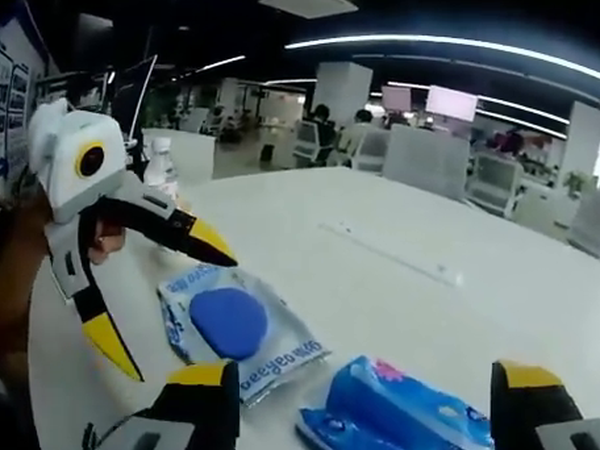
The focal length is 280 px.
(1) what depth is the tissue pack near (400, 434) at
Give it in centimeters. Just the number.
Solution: 13.5
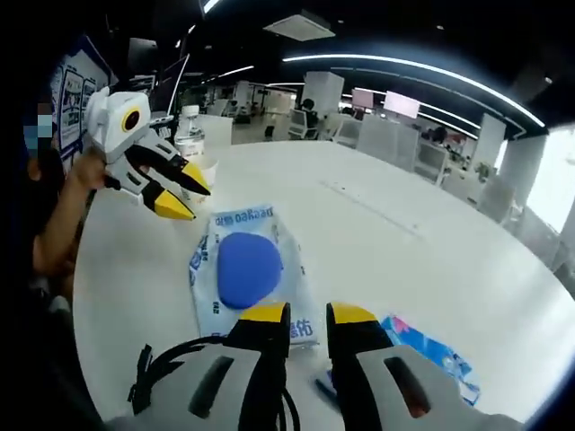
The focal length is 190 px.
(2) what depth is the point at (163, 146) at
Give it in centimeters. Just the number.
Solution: 18.1
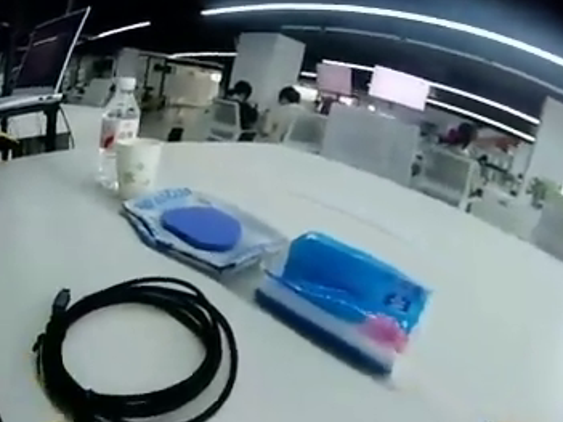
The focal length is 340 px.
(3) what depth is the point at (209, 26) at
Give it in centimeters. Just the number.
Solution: 524.5
